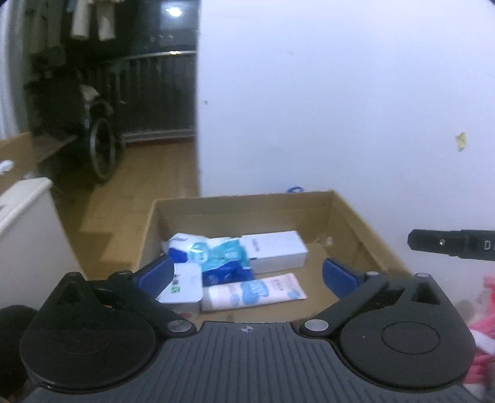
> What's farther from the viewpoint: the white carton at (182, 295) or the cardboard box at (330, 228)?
The cardboard box
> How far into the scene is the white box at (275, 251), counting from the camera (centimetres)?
Approx. 38.7 cm
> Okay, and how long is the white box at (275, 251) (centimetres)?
Approx. 10.5 cm
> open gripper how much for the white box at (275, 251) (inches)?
Approx. 2.8 in
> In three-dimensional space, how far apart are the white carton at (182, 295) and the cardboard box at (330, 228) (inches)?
Approx. 12.1 in
